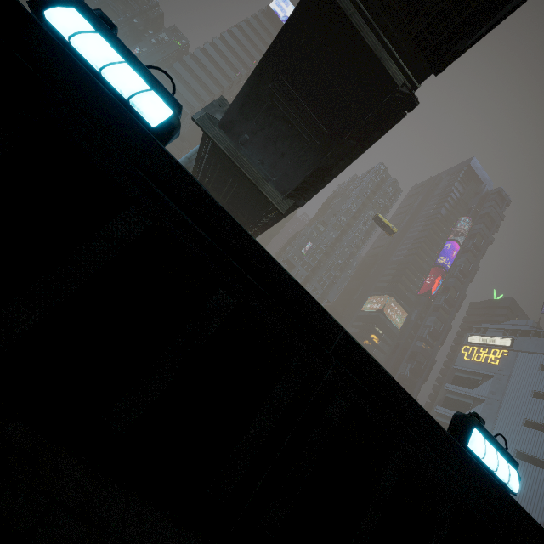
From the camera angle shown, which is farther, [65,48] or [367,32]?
[367,32]

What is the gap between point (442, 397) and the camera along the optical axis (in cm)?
6750

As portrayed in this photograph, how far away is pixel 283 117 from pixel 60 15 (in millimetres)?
9869

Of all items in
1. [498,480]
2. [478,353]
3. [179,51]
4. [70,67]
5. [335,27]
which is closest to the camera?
[70,67]

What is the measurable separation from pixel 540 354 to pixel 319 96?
74441 mm

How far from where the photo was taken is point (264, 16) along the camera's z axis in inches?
2564

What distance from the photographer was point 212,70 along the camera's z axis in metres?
57.7

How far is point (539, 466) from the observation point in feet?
147

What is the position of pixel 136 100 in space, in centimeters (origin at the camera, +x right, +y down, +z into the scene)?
(-112, -141, 225)

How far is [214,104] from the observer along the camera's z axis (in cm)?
1184

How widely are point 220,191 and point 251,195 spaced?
264cm

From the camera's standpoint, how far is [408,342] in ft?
247

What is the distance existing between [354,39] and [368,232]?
74.7m

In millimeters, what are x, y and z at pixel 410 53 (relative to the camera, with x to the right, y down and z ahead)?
(4563, -7158, 8930)

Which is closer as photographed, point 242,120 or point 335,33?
point 335,33

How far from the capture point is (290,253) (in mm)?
68438

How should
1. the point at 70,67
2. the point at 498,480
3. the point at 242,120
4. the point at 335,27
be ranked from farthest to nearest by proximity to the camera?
the point at 242,120, the point at 335,27, the point at 498,480, the point at 70,67

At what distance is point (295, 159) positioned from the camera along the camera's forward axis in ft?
37.8

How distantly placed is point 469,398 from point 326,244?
47243 mm

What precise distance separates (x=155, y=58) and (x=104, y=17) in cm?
7405

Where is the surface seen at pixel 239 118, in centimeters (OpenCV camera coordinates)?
(-136, -639, 1133)

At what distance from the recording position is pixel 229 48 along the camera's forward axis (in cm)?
6028

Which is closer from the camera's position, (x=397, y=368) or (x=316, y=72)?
(x=316, y=72)
